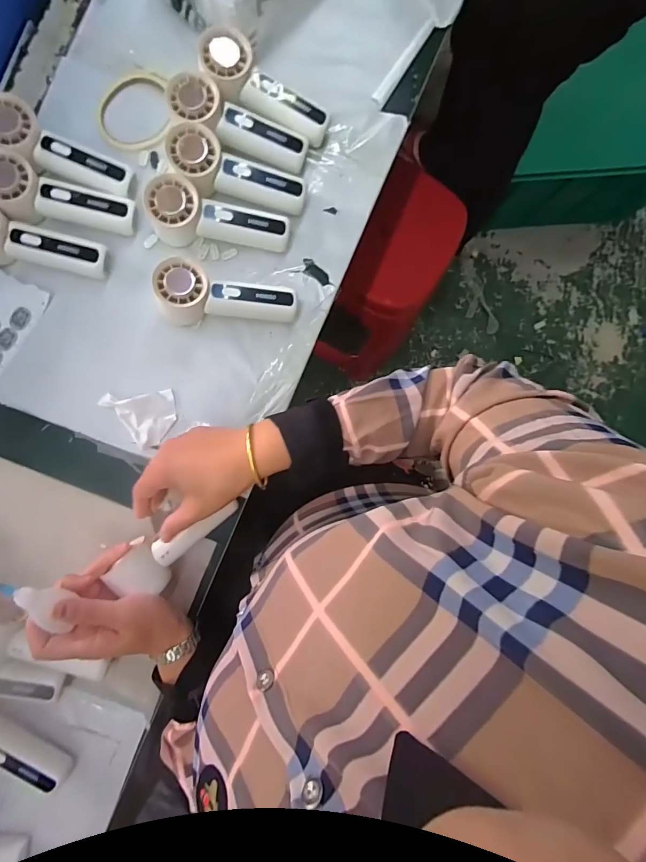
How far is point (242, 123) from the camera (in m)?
0.428
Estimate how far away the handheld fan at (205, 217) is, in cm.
44.9
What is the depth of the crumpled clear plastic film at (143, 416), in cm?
46.2
